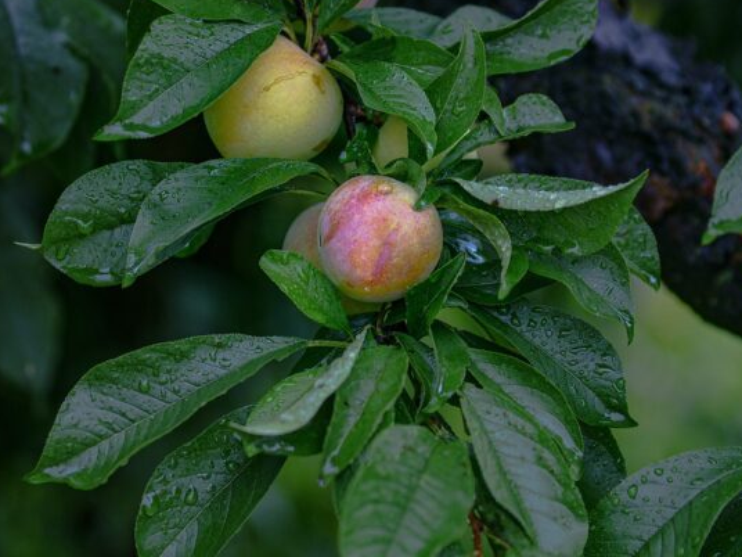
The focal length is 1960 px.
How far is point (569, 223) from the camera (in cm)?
59.4
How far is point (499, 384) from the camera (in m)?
0.598
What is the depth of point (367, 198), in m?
0.597
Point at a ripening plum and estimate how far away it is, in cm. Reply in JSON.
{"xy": [277, 107], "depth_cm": 63.5}
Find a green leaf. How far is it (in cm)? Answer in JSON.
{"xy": [146, 401], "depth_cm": 59.1}
